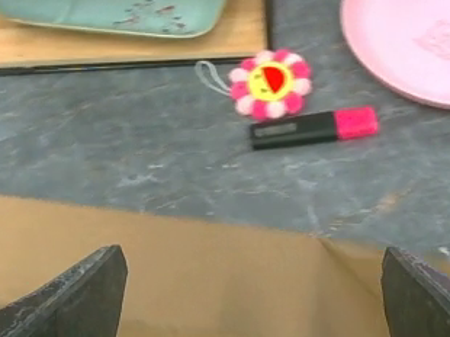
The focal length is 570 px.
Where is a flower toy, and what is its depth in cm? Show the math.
Location: (272, 84)
Endpoints: (231, 84), (311, 84)
Size in pixels = 311 - 231 = 80 px
Physical size ≈ 7.0 cm
Depth = focal length * physical size / size in pixels = 570 * 7.0 / 80 = 49.9 cm
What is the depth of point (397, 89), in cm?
48.3
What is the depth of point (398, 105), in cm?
49.9
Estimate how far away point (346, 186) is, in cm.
45.9
